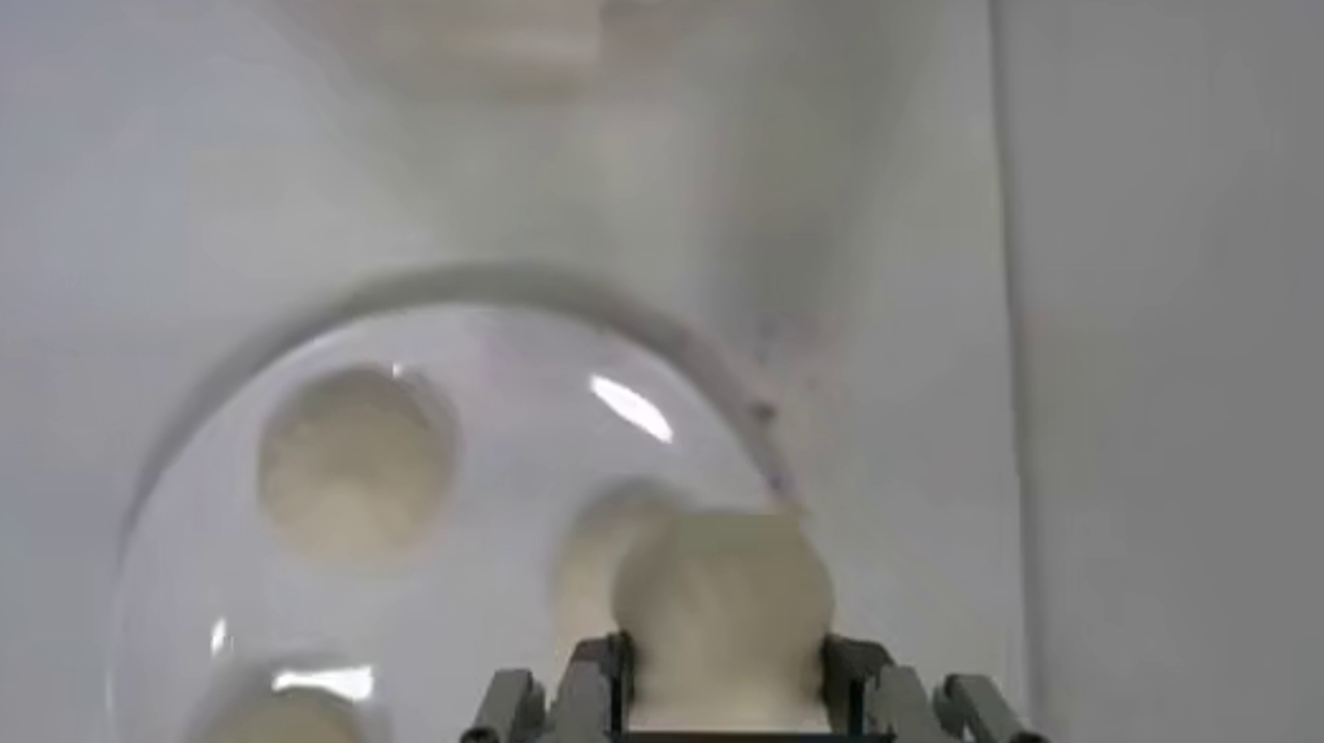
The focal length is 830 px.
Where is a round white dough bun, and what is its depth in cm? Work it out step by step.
Position in the image: (358, 439)
Endpoints: (283, 539), (426, 396)
Span in pixels = √((426 − 283)² + (539 − 396)²) = 202 px
Actual span ≈ 9.9 cm
Depth = focal length × actual span ÷ span in pixels = 830 × 9.9 ÷ 202 = 40.7 cm
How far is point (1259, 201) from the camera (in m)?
0.544
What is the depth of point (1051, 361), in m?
0.507
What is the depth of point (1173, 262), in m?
0.529
